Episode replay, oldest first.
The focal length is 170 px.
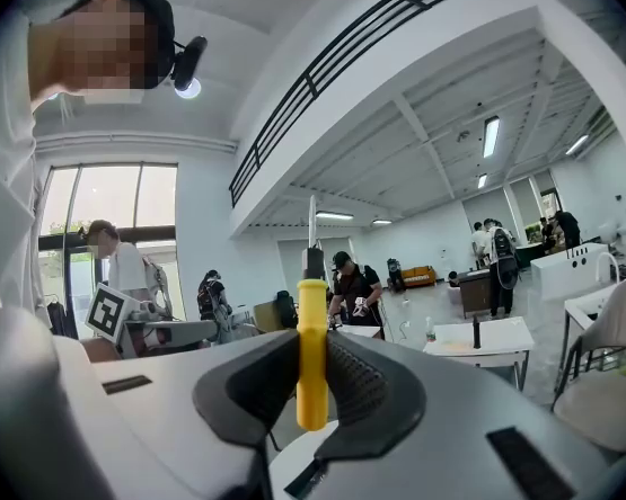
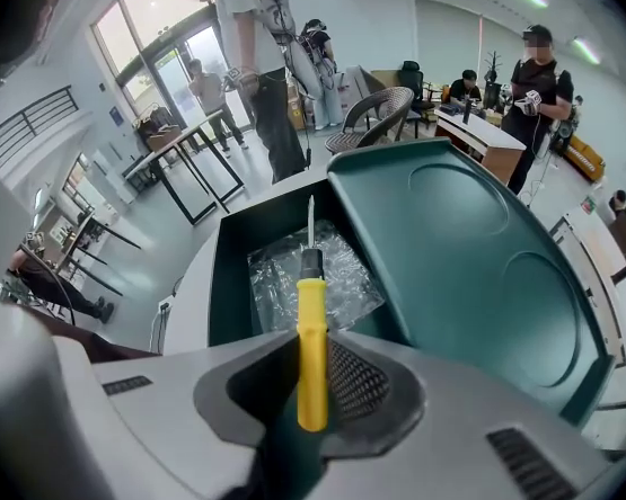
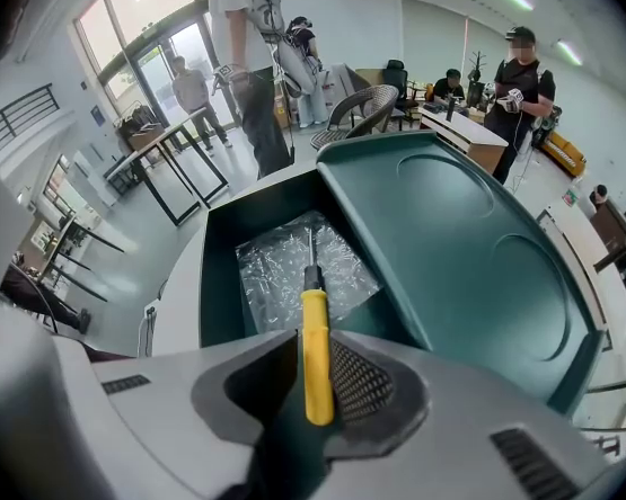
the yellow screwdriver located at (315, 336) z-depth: 9 centimetres
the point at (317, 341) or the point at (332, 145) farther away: the point at (332, 145)
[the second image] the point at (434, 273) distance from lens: 8 centimetres
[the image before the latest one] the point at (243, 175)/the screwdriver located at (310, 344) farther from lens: the point at (243, 175)
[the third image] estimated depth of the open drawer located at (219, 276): 14 centimetres
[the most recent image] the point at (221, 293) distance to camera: 13 centimetres
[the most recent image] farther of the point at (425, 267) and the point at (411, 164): the point at (411, 164)
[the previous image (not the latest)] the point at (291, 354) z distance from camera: 9 centimetres
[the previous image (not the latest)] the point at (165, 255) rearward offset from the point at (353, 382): 133 centimetres
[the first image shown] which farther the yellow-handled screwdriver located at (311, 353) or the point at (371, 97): the point at (371, 97)
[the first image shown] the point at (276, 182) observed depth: 208 centimetres
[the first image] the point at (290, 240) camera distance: 497 centimetres
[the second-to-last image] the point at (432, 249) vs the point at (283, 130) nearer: the point at (432, 249)
